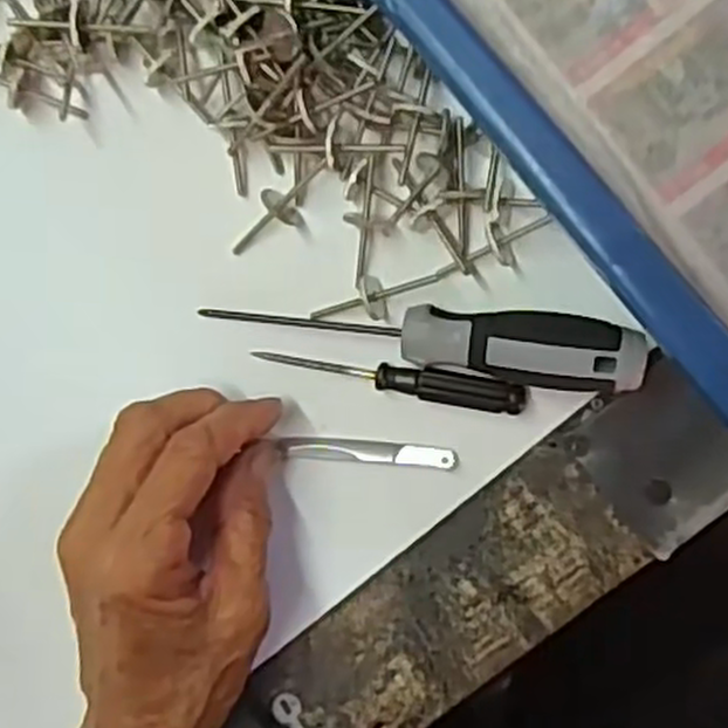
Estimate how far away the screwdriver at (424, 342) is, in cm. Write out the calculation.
Opposite edges: (198, 309), (644, 373)
Physical span across the line of sight ≈ 14.9 cm
Apparent span = √((644 − 198)² + (373 − 309)²) = 451 px
Focal length ≈ 910 px
Distance = focal length × physical span ÷ apparent span = 910 × 14.9 ÷ 451 = 30.1 cm
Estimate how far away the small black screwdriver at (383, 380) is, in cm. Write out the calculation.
Opposite edges: (252, 354), (527, 401)
Physical span across the line of sight ≈ 9.4 cm
Apparent span = √((527 − 252)² + (401 − 354)²) = 279 px
Distance = focal length × physical span ÷ apparent span = 910 × 9.4 ÷ 279 = 30.7 cm
